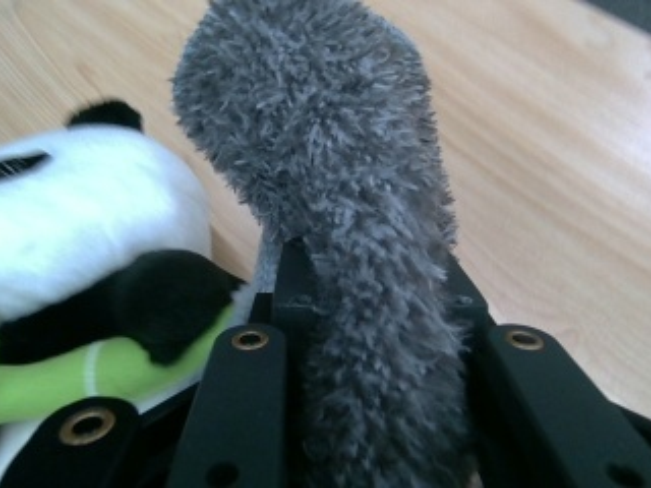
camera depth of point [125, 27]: 31.4 centimetres
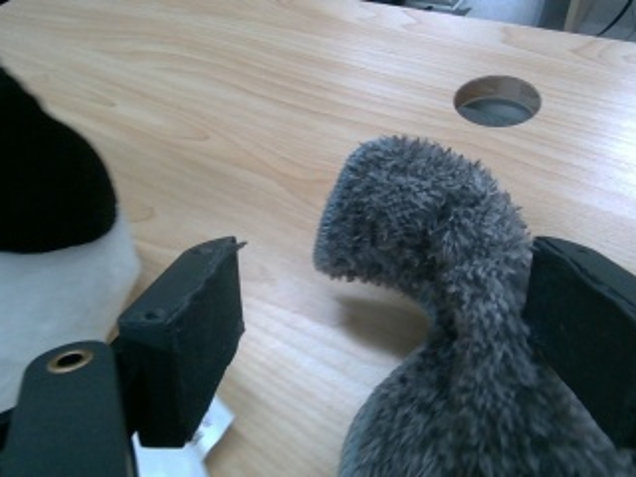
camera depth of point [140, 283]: 22.0 centimetres
